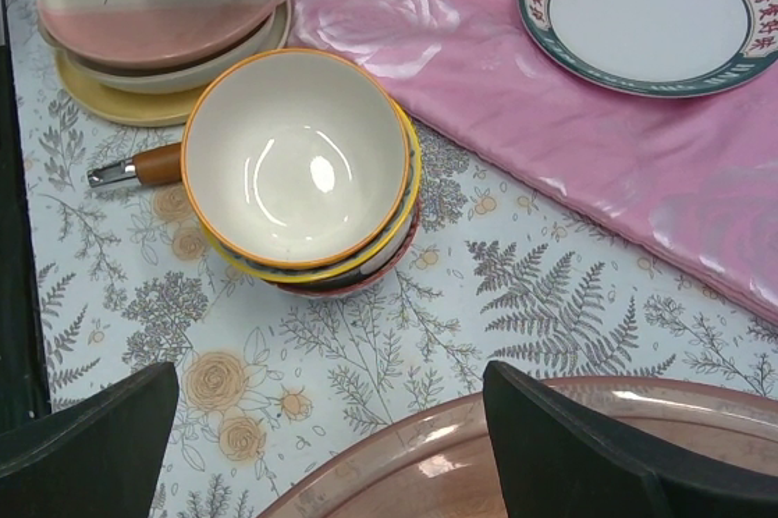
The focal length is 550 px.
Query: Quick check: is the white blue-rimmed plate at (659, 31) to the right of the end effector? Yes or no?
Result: Yes.
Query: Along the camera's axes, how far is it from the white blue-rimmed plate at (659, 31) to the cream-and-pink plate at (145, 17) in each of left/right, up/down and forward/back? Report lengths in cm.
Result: 39.7 cm to the left, then 0.6 cm up, then 0.7 cm back.
